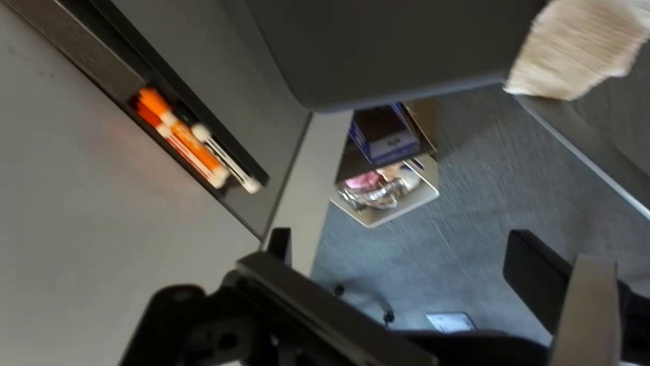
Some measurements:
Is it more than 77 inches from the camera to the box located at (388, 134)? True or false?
false
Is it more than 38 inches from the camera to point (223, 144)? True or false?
false
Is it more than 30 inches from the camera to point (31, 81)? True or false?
false
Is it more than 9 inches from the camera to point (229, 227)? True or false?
true
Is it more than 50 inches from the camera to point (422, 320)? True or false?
true
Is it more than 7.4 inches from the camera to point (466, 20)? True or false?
true
